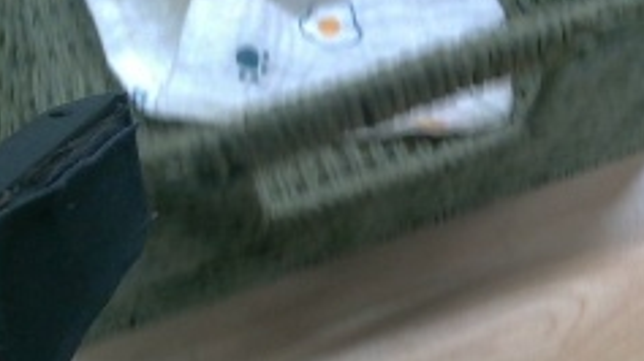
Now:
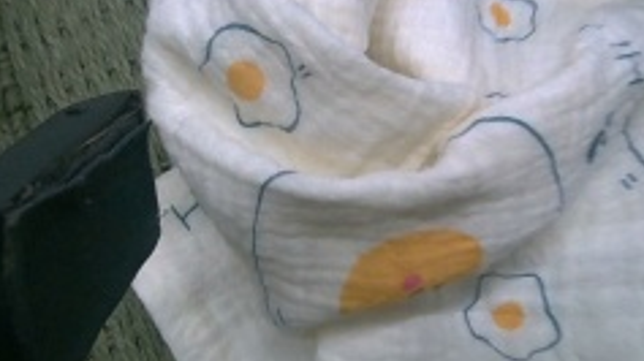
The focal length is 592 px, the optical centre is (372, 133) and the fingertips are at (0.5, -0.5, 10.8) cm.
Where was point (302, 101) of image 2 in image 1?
out of view
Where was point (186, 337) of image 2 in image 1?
[105, 16]
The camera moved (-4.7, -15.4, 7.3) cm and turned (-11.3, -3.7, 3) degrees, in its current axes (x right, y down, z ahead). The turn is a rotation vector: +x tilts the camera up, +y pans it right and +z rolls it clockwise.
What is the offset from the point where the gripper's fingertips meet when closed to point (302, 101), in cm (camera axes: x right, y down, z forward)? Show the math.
Match in image 1: out of view, so can't triangulate
Estimated depth ≈ 14.7 cm
Right of the camera = (x − centre x) × depth ÷ focal length = (302 − 372) × 14.7 ÷ 592 = -1.7 cm
Down from the camera = (y − centre y) × depth ÷ focal length = (101 − 133) × 14.7 ÷ 592 = -0.8 cm
From the fingertips = (right, down, depth) − fingertips = (-1.7, -0.8, 14.7) − (0.5, -0.5, 10.8) = (-2.2, -0.3, 3.9) cm
Would the fingertips close on that exact spot? no
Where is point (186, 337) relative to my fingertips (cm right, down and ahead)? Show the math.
Match in image 1: (105, 16)
Lens distortion: small
Corrected for the turn = (105, 16) rotated by (11.3, 3.7, -3) degrees = (127, -93)
Disparity in y = -93 − 337 = -430 px
Pixels from centre = -93 − 133 = -226 px
Depth = (focal length × move down − pixels from centre × move ahead) ÷ disparity = (592 × (-15.4) − (-226) × 7.3) ÷ (-430) = (-9116.8 − (-1649.8)) ÷ (-430) = -7467 ÷ (-430) = 17.4 cm
Right of the camera = (x − centre x) × depth ÷ focal length = (186 − 372) × 17.4 ÷ 592 = -5.5 cm
Down from the camera = (y − centre y) × depth ÷ focal length = (337 − 133) × 17.4 ÷ 592 = 6.0 cm
From the fingertips = (right, down, depth) − fingertips = (-5.5, 6.0, 17.4) − (0.5, -0.5, 10.8) = (-6.0, 6.5, 6.6) cm
Would the fingertips close on that exact spot? no
